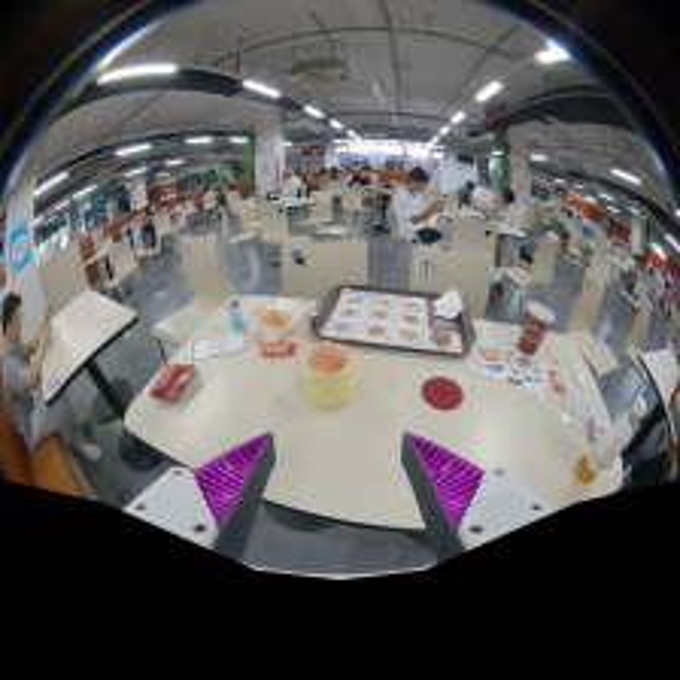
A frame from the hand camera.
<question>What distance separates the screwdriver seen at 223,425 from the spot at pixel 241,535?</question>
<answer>I'd need a view that shows the screwdriver, and this one doesn't.</answer>
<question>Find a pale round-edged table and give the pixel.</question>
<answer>335,456</answer>
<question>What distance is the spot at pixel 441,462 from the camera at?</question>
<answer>Somewhere near 111 mm.</answer>
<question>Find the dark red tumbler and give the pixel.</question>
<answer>535,329</answer>
